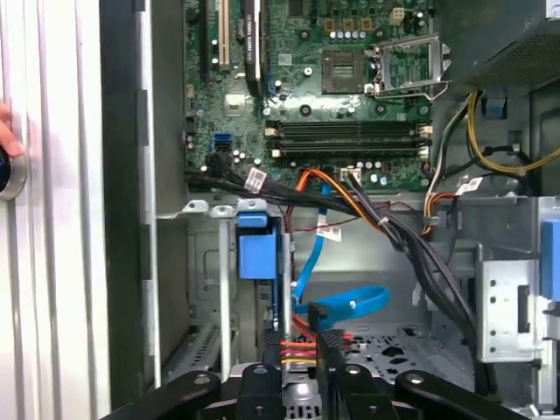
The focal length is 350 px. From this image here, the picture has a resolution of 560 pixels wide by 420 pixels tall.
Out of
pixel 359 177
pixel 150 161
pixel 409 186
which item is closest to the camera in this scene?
pixel 150 161

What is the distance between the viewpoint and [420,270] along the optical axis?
255 millimetres

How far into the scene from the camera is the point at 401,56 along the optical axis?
343mm

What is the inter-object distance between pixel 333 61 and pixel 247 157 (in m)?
0.129

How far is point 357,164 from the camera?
336 mm

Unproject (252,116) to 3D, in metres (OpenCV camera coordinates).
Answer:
(-0.025, -0.097, 0.346)

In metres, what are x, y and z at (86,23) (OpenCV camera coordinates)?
(-0.205, -0.204, 0.366)

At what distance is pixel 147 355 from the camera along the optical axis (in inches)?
7.81

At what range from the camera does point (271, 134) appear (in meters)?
0.327

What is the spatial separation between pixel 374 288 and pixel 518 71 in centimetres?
22.3

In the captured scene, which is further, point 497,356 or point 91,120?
point 91,120

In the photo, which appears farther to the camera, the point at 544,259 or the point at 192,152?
the point at 192,152

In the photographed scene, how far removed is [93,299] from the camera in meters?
0.372

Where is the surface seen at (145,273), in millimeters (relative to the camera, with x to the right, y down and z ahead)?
(-76, 34, 198)

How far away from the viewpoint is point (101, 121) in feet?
0.625

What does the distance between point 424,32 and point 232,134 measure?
21.6 cm

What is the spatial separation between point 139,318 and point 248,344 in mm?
67

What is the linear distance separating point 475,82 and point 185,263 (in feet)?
1.058

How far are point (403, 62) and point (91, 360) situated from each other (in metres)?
0.453

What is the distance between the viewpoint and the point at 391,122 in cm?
34.0

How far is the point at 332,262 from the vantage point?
14.47 inches

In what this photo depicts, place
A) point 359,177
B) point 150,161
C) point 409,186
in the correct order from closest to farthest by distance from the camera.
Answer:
point 150,161 < point 359,177 < point 409,186
